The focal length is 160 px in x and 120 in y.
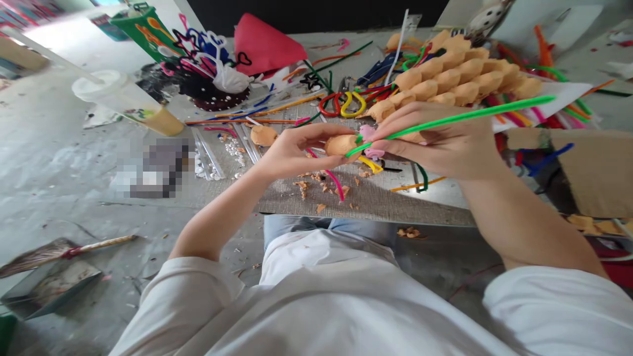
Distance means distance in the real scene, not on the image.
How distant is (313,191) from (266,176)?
111 mm

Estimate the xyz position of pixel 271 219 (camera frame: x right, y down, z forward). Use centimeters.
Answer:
(-14.8, 21.0, 61.7)

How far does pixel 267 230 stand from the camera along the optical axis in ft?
1.872

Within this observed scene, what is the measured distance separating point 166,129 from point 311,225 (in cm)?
53.9

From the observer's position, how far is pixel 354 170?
30.3 cm

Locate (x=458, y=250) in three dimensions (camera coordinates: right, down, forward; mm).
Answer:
(997, 627, 1040)

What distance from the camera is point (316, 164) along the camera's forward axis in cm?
18.5

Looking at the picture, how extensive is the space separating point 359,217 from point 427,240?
1.143m

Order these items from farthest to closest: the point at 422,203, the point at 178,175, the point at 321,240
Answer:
the point at 321,240, the point at 178,175, the point at 422,203

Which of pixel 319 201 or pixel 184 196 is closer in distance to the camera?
pixel 319 201

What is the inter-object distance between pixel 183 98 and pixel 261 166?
480 mm

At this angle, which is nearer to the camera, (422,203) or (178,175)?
(422,203)

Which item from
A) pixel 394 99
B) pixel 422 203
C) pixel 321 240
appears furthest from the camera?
pixel 321 240

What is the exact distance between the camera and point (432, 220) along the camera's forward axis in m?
0.256

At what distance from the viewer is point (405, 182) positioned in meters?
0.287

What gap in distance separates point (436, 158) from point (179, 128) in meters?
0.511

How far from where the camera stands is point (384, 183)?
11.38 inches

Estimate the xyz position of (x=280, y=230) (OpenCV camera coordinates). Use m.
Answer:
(-0.095, 0.229, 0.526)

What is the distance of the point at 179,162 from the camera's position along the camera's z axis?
35.5 cm

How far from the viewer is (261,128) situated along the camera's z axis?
0.951ft

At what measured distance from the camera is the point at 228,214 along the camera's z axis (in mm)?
241

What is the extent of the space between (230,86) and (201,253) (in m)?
0.483

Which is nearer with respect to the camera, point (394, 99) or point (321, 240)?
point (394, 99)
